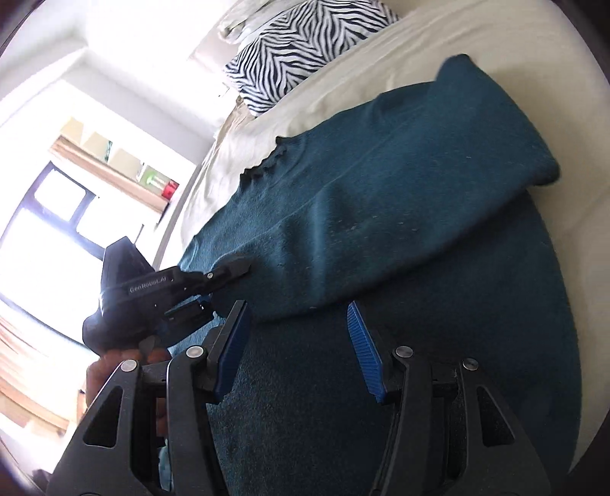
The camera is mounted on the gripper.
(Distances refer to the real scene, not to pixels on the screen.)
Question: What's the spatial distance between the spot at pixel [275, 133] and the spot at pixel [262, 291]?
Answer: 10.7in or so.

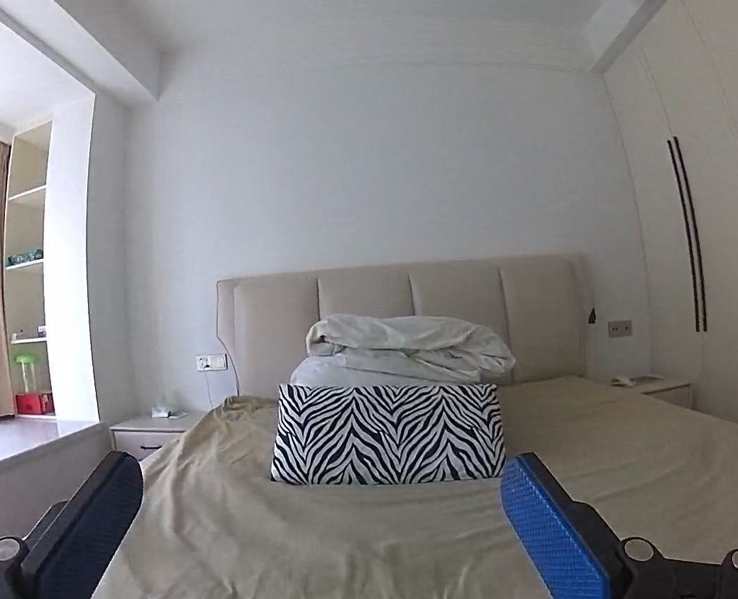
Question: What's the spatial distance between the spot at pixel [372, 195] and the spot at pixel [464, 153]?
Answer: 20.7in or so.

